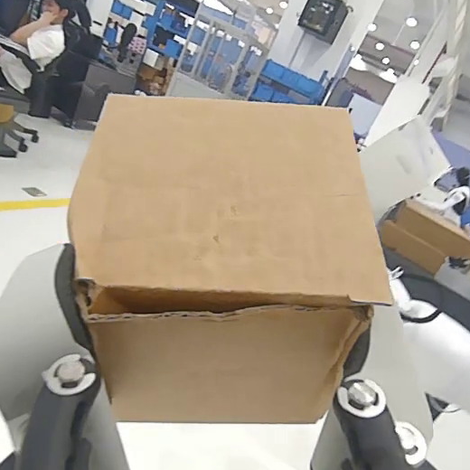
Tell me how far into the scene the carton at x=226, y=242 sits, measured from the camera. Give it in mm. 104
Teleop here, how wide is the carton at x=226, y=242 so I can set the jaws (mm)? 73
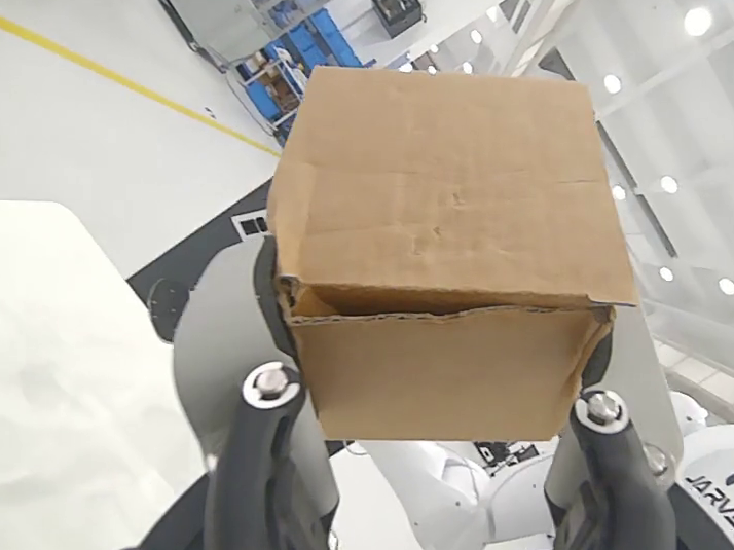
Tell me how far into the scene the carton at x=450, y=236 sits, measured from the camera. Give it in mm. 106
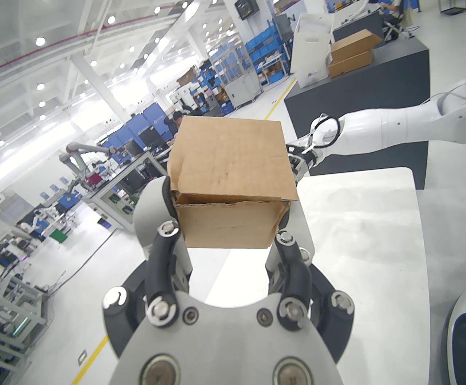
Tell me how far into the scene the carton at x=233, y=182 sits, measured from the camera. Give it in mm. 104
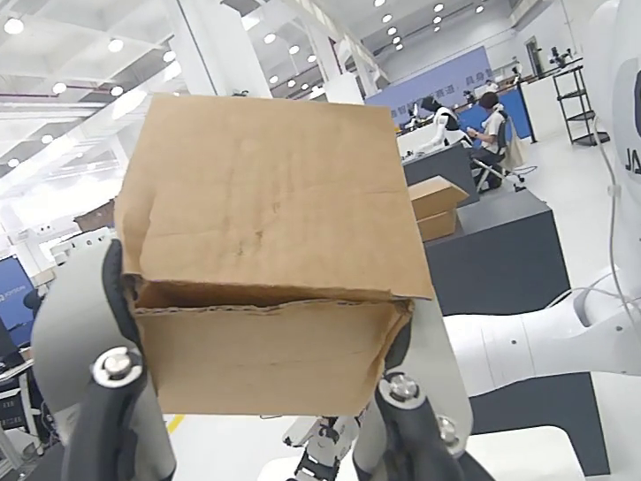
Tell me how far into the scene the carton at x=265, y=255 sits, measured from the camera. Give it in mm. 104
